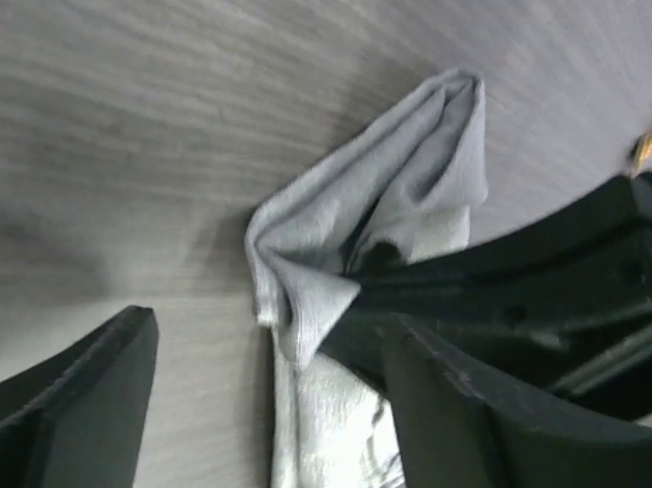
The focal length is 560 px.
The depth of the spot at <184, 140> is 0.149 metres.
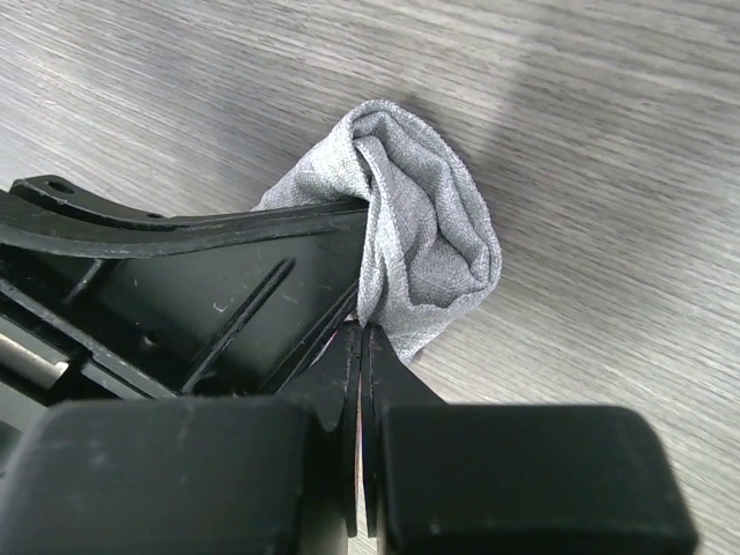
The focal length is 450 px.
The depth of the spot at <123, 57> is 0.202 metres.
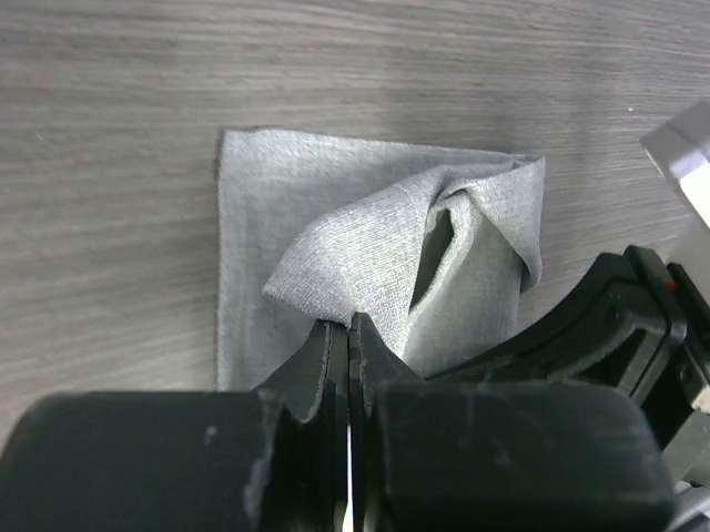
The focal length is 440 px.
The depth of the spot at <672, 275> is 0.162 metres.
